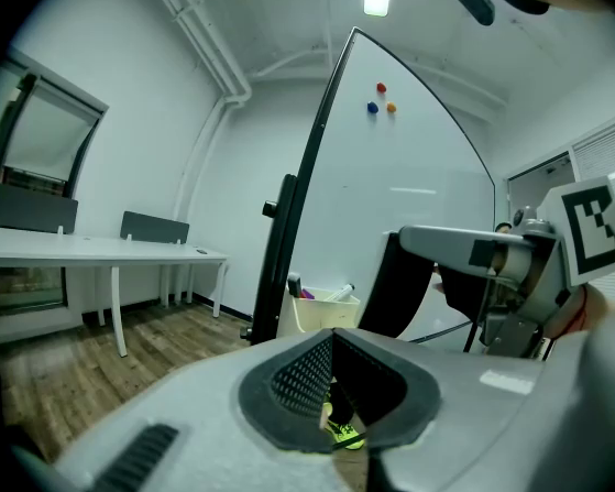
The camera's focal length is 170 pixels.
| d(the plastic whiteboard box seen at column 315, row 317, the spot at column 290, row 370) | 16 cm |
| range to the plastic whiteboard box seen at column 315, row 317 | 22 cm |
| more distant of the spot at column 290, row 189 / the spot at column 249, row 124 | the spot at column 249, row 124 |
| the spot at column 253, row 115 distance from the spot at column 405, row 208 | 250 cm |
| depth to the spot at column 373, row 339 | 9 cm |
